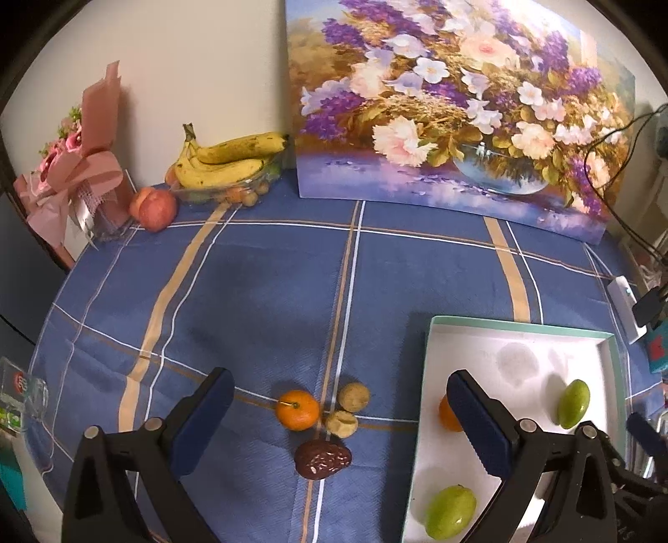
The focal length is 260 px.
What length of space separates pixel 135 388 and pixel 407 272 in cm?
34.9

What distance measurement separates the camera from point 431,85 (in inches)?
8.97

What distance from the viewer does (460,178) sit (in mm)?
311

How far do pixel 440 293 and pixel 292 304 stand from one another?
0.160 meters

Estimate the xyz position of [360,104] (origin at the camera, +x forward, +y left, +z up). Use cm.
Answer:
(26.5, -3.0, 24.4)

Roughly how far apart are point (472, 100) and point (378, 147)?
5.93 inches

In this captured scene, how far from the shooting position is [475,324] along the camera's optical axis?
22.1 centimetres

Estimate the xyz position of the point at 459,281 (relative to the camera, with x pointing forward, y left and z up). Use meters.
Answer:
(0.271, -0.140, 0.013)

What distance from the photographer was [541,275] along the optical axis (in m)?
0.269

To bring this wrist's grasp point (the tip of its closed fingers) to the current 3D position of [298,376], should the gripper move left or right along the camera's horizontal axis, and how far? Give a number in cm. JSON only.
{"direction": "left", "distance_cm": 3.6}

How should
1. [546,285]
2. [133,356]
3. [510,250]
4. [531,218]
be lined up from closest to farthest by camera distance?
[133,356], [546,285], [510,250], [531,218]

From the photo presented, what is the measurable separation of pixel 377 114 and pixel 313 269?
0.221 meters

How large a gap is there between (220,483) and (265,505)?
0.046m

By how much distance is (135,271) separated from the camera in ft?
1.037

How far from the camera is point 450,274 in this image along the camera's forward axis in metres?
0.278

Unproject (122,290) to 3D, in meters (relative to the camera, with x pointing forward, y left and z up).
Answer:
(0.296, 0.337, 0.004)

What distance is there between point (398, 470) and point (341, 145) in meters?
0.381

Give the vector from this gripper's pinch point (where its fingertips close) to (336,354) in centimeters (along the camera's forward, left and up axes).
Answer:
(10.7, 0.1, -2.3)

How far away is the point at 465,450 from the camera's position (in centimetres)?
17.6

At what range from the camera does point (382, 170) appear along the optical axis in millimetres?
327

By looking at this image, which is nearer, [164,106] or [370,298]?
[370,298]

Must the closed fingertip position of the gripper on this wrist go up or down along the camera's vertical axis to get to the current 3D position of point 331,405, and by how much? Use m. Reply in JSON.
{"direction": "down", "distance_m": 0.065}

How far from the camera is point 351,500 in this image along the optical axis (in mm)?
162

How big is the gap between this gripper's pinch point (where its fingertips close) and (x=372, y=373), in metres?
0.108

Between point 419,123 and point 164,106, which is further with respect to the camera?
point 164,106

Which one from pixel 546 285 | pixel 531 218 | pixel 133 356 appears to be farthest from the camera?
pixel 531 218

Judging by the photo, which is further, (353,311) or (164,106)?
(164,106)
